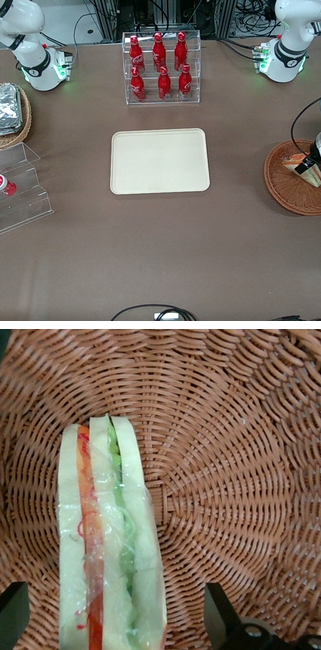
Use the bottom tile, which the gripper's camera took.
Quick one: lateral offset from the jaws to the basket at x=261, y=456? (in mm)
For the basket at x=261, y=456: 99mm right.
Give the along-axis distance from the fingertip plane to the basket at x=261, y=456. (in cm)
The basket at x=261, y=456: 6cm.
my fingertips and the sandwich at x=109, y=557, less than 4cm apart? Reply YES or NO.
YES
